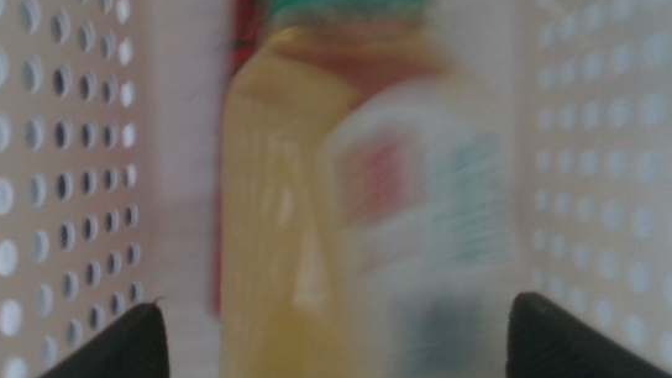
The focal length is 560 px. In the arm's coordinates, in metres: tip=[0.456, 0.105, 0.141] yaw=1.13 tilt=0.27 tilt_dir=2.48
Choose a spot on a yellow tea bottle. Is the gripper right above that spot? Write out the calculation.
Yellow tea bottle: at (330, 210)
Where the gripper would land: (329, 313)
Gap right in the picture ≈ 0.002 m
Gap up in the picture ≈ 0.026 m
Picture right, in the arm's axes = (cos(yaw), sin(yaw)) = (cos(1.13), sin(1.13)) = (0.427, 0.904)
Picture up, in the arm's axes = (-sin(yaw), cos(yaw)) = (-0.904, 0.427)
Move = gap right · picture right + gap up · picture up = 0.002 · (0.427, 0.904) + 0.026 · (-0.904, 0.427) = (-0.023, 0.013) m
New position = tip + move = (0.456, 0.105) + (-0.023, 0.013) = (0.433, 0.118) m
Length of the move = √((-0.023)² + 0.013²) = 0.026 m
Lined up (within 0.02 m)? 0.026 ≥ 0.02, so no
